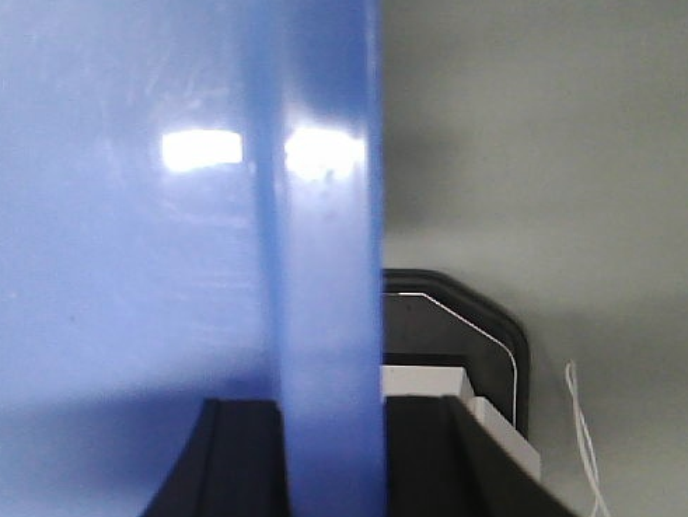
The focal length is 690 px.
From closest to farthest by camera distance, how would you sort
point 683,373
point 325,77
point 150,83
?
point 325,77, point 150,83, point 683,373

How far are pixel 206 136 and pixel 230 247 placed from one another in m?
0.021

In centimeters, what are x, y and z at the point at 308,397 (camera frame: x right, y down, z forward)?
(-0.5, 1.9, 9.3)

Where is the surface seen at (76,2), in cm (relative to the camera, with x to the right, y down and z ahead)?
(-4.7, -4.6, 12.2)

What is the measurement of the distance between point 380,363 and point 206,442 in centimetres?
2.8

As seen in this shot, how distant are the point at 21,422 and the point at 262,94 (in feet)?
0.292

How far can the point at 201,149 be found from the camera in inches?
5.07

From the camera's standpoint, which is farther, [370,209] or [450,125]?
[450,125]

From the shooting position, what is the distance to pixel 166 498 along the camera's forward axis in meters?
0.086

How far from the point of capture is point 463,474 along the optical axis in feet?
0.308

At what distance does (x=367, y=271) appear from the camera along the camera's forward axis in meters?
0.087

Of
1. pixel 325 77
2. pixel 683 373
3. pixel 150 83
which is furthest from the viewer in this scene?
pixel 683 373

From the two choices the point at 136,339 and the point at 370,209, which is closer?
the point at 370,209

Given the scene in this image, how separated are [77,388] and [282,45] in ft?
0.313

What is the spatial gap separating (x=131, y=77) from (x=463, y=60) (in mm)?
911

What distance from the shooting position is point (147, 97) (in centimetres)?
12.7

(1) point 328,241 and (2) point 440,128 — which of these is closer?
(1) point 328,241

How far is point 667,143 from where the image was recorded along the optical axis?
0.919m

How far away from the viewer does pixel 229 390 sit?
139 mm

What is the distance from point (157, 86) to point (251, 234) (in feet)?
0.105

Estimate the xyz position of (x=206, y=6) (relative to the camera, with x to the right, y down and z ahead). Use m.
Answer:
(-0.024, -0.044, 0.122)

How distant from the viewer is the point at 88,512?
0.502 feet

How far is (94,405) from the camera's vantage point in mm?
146
